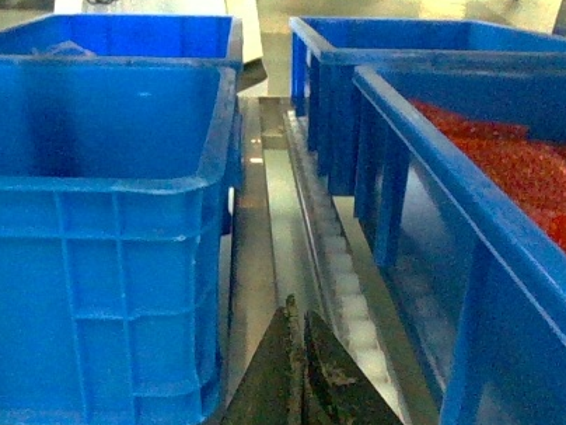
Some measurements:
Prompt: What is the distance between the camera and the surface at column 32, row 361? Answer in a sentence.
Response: The camera sees the surface at column 32, row 361 at a depth of 309 millimetres.

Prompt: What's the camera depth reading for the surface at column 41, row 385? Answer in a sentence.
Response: In camera coordinates, the surface at column 41, row 385 has a depth of 316 millimetres.

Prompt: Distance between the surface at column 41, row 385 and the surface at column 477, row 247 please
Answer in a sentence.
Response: The Euclidean distance from the surface at column 41, row 385 to the surface at column 477, row 247 measures 250 millimetres.

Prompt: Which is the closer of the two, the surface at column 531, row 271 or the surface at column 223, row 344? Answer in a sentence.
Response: Looking at the surface at column 531, row 271 and the surface at column 223, row 344, the camera sits closer to the surface at column 531, row 271.

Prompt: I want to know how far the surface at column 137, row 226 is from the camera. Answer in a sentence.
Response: The surface at column 137, row 226 appears at a camera distance of 273 millimetres.

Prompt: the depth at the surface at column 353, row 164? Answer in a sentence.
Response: The surface at column 353, row 164 has a depth from the camera of 646 millimetres.

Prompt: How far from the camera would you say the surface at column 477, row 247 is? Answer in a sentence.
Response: The camera sees the surface at column 477, row 247 at a depth of 286 millimetres.

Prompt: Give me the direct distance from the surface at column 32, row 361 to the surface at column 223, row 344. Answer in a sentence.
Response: The actual distance between the surface at column 32, row 361 and the surface at column 223, row 344 is close to 135 millimetres.

